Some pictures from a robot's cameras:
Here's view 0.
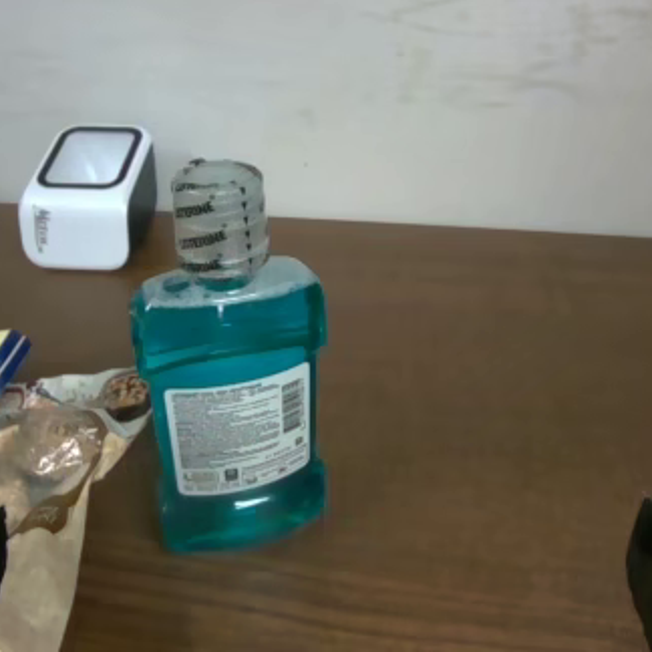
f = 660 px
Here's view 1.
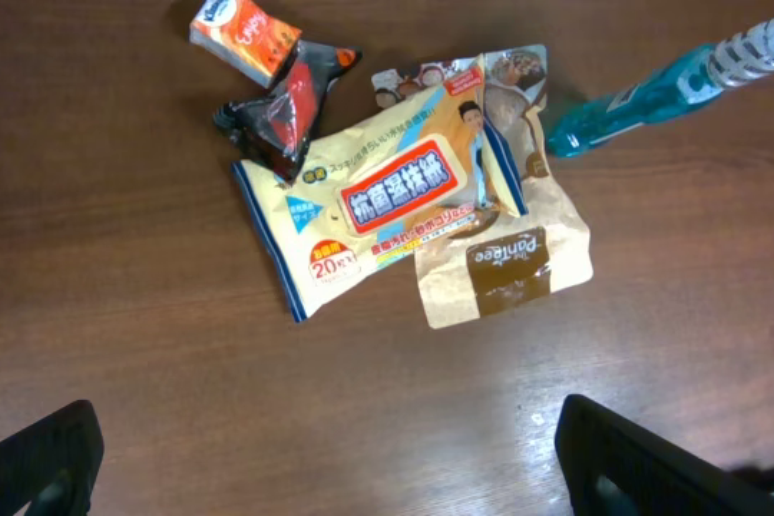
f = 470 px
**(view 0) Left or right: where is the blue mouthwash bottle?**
Left

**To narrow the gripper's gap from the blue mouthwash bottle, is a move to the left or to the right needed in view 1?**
Right

